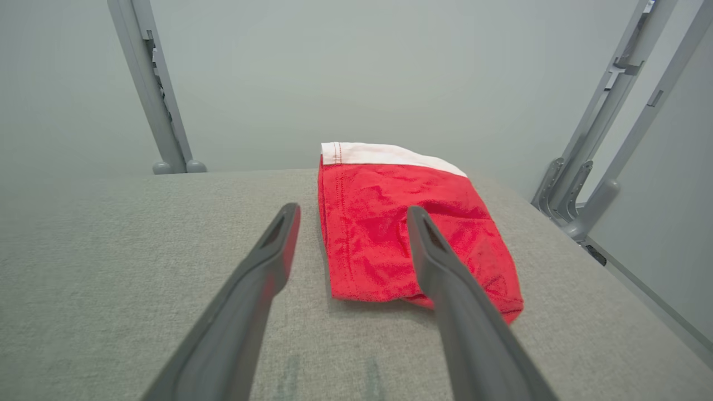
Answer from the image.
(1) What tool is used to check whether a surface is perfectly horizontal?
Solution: A spirit level
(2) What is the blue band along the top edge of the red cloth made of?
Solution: The band along the top edge is white rather than blue, and it looks like fabric.
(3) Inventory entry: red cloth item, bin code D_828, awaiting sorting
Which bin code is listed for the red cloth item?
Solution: The listed bin code is D_828.
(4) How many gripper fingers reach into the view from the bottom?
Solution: Two gripper fingers reach into the view.
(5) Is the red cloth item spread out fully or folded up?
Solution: The red cloth item is folded up.
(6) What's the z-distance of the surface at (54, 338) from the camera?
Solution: around 6 inches
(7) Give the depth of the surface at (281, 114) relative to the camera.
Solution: around 23 inches
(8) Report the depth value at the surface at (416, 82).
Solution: around 23 inches
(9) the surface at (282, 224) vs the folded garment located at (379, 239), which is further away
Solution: the folded garment located at (379, 239)
